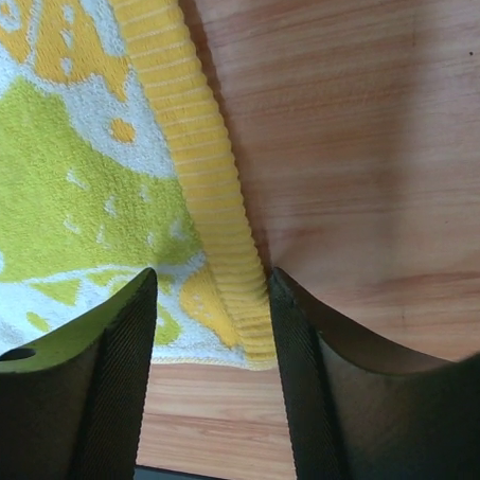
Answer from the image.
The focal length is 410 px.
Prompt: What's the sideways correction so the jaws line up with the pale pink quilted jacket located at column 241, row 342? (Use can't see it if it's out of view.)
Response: can't see it

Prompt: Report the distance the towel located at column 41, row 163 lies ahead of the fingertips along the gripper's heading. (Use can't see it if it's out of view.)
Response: In the pointing direction, the distance still to close between the jaws and the towel located at column 41, row 163 is 0.025 m.

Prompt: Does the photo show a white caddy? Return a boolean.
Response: false

